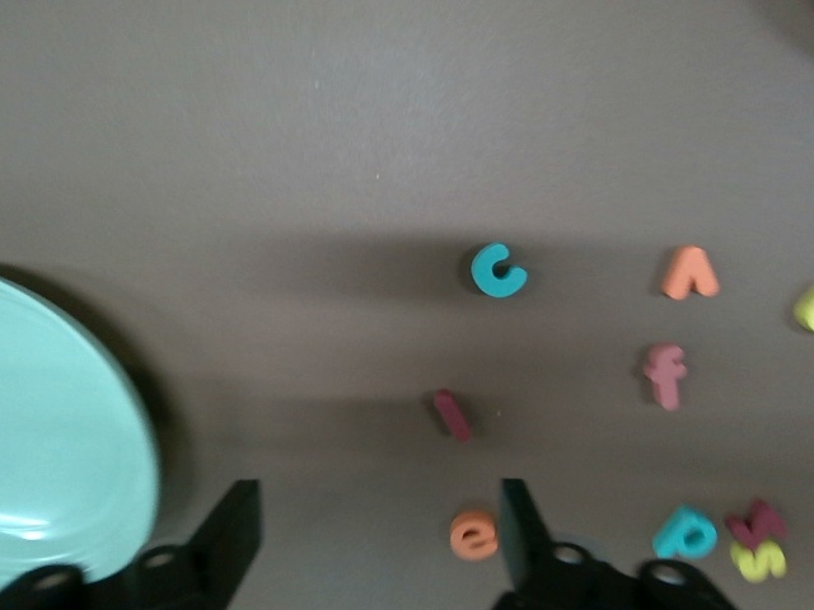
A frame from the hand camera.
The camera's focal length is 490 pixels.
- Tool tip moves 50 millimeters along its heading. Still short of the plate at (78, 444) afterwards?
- Yes.
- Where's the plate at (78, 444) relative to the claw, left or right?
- Left.
